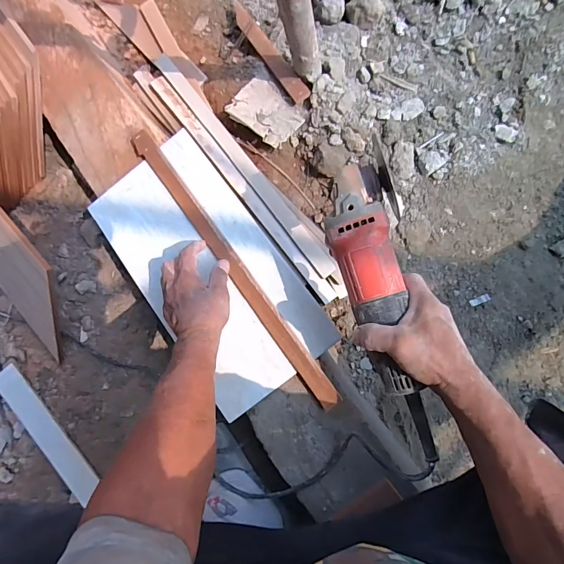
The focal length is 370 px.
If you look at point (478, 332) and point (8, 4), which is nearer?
point (478, 332)

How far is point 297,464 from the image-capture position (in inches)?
19.77

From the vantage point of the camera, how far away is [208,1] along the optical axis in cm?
72.8

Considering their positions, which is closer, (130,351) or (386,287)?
(386,287)

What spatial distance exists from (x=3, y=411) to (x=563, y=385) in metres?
0.94

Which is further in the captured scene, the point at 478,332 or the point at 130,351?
the point at 130,351

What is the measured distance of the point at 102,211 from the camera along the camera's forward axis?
585mm

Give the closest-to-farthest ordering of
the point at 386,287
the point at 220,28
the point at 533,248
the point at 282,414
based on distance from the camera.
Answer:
the point at 386,287 → the point at 282,414 → the point at 533,248 → the point at 220,28

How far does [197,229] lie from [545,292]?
0.53 metres

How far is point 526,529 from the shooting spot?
0.29 m

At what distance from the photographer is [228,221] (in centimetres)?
54.3

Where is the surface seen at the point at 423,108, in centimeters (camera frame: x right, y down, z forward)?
(23.7, -28.9, 62.3)

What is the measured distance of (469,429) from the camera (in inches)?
12.94

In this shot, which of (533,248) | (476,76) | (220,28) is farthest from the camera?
(220,28)

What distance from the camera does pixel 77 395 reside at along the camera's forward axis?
2.181 ft

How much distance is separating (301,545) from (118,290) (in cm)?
52.5

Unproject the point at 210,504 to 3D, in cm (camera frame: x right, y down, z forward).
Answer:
(-9.4, 29.0, 48.6)

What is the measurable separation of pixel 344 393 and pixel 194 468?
0.846 feet

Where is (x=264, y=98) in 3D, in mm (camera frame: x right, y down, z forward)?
(-29, -309, 627)

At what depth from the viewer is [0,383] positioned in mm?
692

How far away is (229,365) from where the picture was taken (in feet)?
1.70

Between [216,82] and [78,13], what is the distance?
360 millimetres

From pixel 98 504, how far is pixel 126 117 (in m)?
0.55
